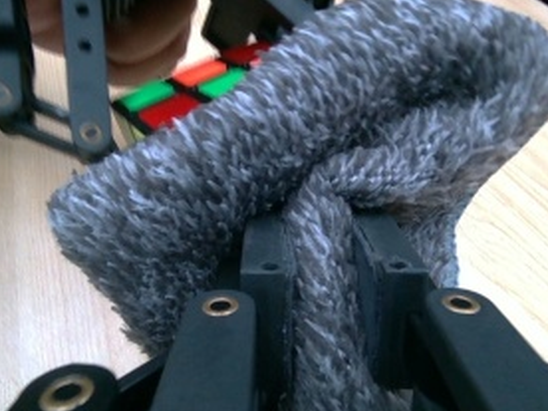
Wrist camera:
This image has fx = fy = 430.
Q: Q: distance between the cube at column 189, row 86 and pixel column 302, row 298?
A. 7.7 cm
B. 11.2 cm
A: A
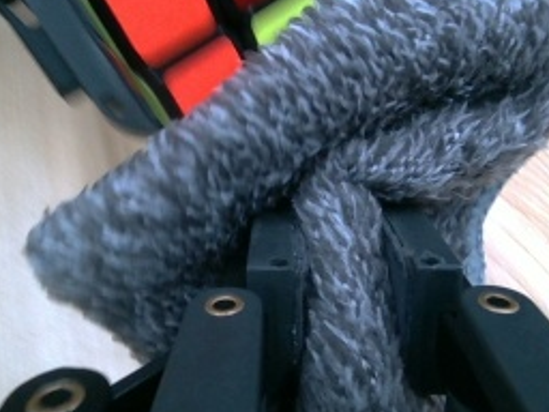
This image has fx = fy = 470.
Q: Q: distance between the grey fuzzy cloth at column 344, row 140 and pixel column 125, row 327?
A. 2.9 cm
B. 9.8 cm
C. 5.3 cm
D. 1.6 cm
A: C
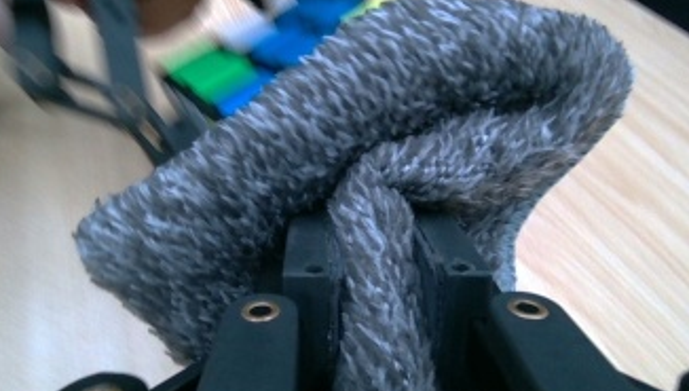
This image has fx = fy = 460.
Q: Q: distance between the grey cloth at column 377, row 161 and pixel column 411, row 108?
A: 1.1 cm
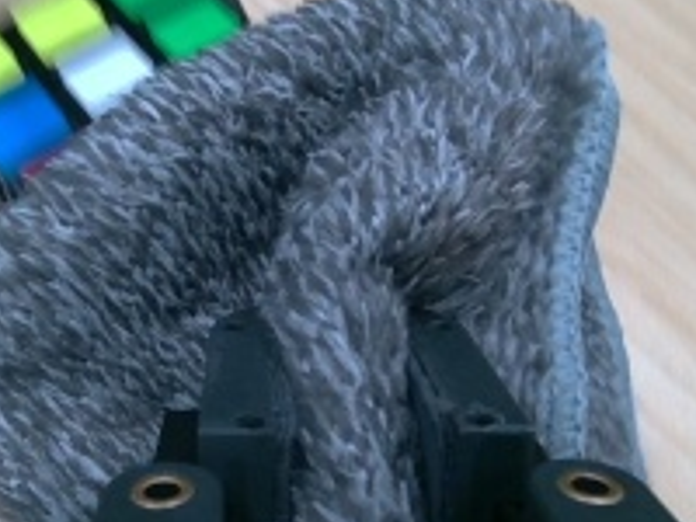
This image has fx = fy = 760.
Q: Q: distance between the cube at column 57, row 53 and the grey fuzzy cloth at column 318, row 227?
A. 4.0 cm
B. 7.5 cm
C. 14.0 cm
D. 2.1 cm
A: B
